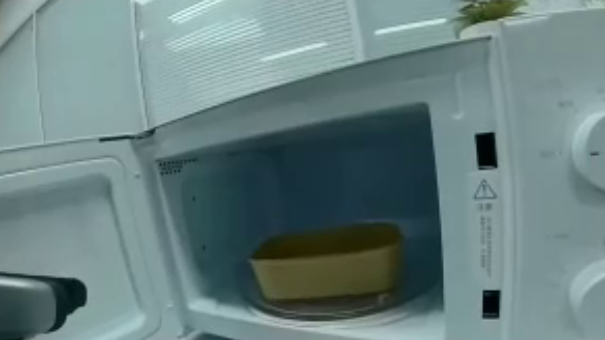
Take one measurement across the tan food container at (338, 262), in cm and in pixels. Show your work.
Physical span ≈ 15.4 cm
Edges: (254, 270), (402, 255)
Apparent span = √((402 - 254)² + (270 - 255)²) = 149 px
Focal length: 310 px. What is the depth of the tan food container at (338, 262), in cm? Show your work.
Distance = focal length × physical span / apparent span = 310 × 15.4 / 149 = 32.0 cm
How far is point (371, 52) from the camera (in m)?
1.09
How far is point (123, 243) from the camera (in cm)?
30.0
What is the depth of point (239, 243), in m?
0.43
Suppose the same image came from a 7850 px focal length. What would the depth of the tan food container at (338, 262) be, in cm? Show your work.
Distance = focal length × physical span / apparent span = 7850 × 15.4 / 149 = 811.3 cm
